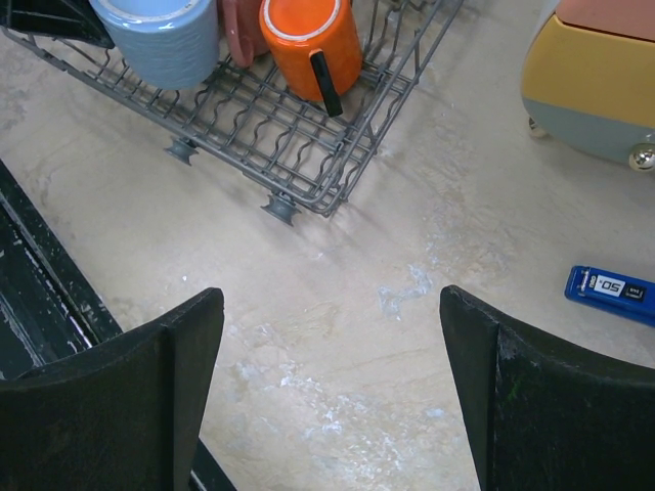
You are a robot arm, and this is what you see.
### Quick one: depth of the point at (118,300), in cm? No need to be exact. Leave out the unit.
46

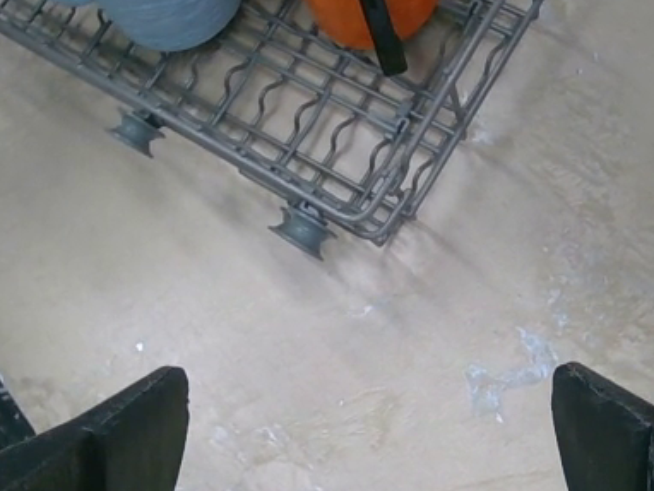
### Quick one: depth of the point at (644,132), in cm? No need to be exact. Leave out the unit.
38

